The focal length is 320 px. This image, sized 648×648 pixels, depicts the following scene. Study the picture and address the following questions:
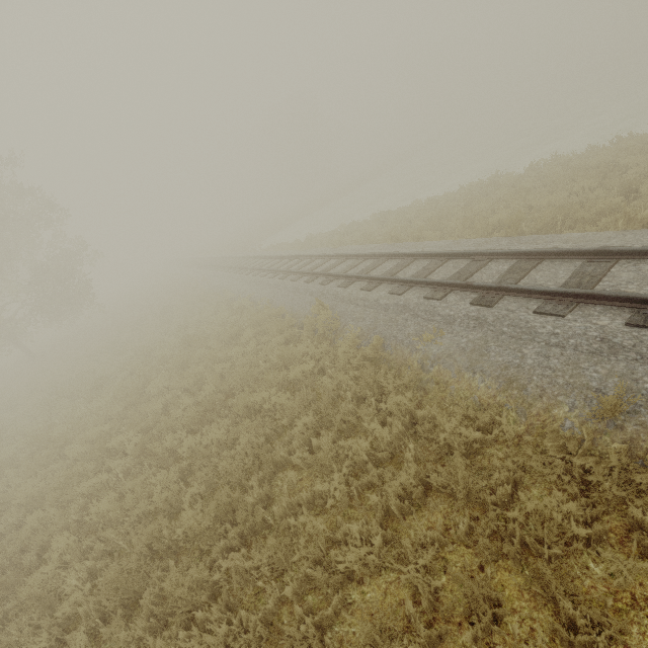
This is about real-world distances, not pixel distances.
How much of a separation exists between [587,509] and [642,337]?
254 centimetres

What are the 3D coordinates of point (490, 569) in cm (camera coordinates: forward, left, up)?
(340, -175, -258)

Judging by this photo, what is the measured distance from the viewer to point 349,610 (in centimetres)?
359

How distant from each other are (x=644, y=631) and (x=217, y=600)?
4.47 metres

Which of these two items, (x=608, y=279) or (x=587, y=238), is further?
(x=587, y=238)

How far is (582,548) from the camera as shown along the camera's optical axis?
3.03 metres

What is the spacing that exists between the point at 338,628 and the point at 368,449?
201 cm

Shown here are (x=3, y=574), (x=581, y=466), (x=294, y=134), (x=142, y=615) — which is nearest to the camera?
(x=581, y=466)

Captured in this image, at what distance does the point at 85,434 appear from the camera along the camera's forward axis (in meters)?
9.45

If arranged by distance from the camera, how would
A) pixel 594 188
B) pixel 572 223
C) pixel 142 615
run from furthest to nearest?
1. pixel 594 188
2. pixel 572 223
3. pixel 142 615

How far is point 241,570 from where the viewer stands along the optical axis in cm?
417

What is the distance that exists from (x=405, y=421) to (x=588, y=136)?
79.5 ft

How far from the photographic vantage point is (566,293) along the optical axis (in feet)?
17.7

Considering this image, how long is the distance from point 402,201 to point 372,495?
24.2m

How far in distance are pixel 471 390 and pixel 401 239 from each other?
9.94 metres

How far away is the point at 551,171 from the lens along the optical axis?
13164mm

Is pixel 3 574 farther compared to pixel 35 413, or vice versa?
pixel 35 413

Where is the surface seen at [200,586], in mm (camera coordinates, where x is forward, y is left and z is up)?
(4254, 1615, -3450)

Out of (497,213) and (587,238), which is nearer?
(587,238)

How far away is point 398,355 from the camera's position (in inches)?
261

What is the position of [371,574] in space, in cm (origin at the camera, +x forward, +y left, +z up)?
(373, -54, -288)

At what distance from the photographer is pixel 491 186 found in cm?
1513
